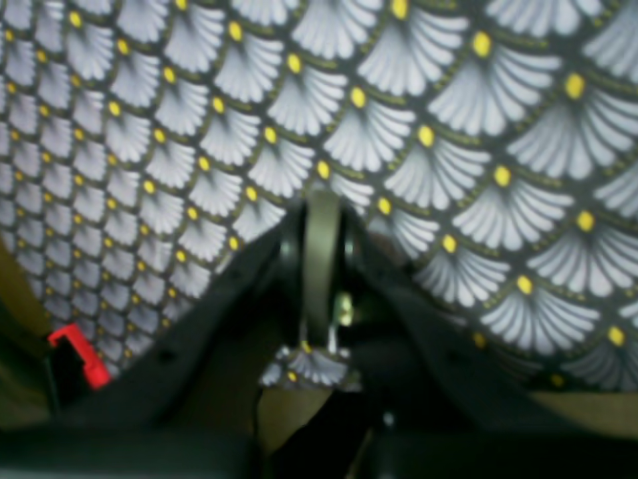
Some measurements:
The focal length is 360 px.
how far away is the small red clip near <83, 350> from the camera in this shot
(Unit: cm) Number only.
27.1

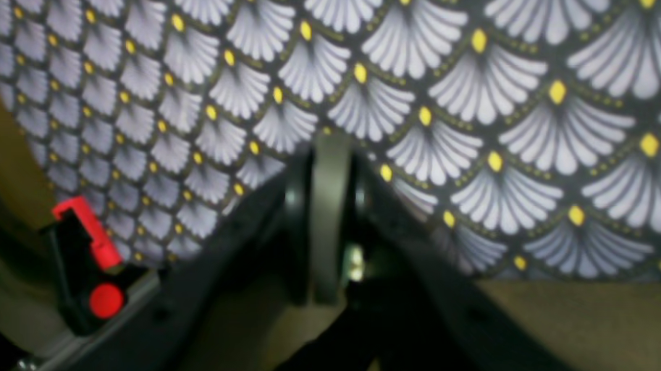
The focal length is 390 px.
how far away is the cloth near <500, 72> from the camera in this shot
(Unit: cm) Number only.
11.8

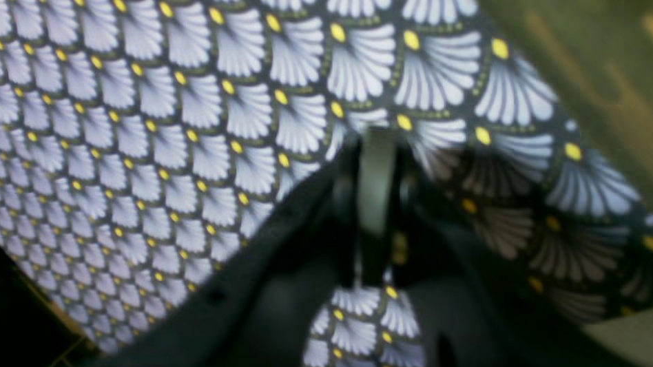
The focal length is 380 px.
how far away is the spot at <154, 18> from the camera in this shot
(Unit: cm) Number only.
16.5

